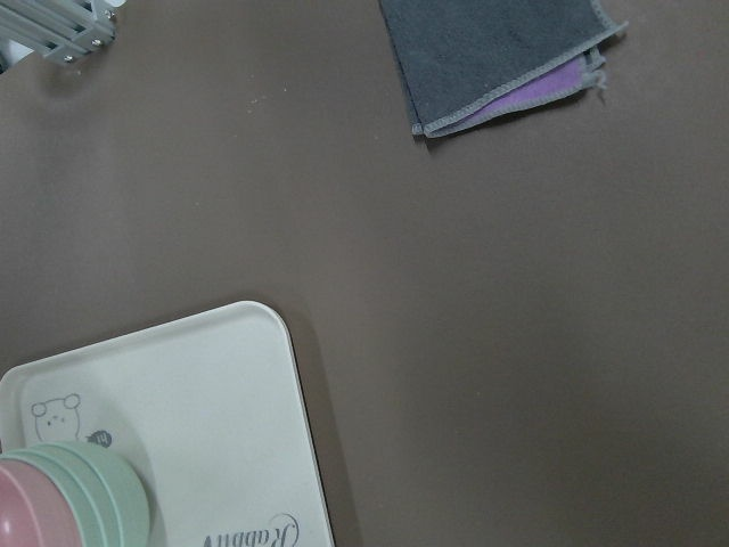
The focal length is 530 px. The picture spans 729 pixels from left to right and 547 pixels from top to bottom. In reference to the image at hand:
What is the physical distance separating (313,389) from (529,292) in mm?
166

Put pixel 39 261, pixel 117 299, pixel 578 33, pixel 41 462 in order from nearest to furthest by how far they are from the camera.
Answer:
pixel 578 33, pixel 41 462, pixel 117 299, pixel 39 261

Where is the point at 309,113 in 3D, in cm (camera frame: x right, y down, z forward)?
(-4.2, -11.8, 39.3)

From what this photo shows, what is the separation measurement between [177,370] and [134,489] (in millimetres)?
91

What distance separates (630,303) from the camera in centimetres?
31.3

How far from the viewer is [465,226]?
1.146 feet

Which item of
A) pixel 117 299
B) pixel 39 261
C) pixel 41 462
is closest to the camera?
pixel 41 462

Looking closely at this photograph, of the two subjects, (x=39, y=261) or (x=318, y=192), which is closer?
(x=318, y=192)

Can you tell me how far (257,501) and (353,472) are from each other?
0.081 metres

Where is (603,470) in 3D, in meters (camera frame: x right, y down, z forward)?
(0.142, 0.118, 0.314)

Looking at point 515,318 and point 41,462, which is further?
point 41,462

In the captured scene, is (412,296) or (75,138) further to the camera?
(75,138)

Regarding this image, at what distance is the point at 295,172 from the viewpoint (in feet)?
1.295

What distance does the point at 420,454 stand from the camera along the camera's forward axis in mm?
353

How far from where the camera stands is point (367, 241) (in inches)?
14.67

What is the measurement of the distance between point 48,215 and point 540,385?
445mm

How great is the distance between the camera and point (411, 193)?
36.3cm

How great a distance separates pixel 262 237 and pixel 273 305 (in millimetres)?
53

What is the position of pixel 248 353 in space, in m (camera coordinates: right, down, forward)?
(-0.089, 0.062, 0.399)

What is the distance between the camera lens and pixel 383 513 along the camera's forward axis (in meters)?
0.360

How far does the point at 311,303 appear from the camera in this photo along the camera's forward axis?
0.385 m

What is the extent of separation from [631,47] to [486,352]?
0.207 m

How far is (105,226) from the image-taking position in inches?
18.01
